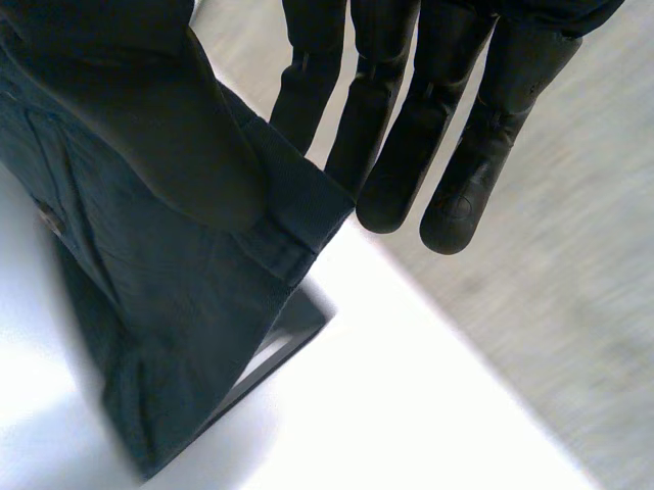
distance from camera to the spot at (646, 221):
50 centimetres
estimated depth of the spot at (599, 57):
51 centimetres
depth reading for the spot at (628, 131):
50 centimetres
lens-to-spot at (545, 237) distance:
56 centimetres
lens-to-spot at (652, 311) distance:
50 centimetres
the spot at (523, 438) z-depth:
51 centimetres
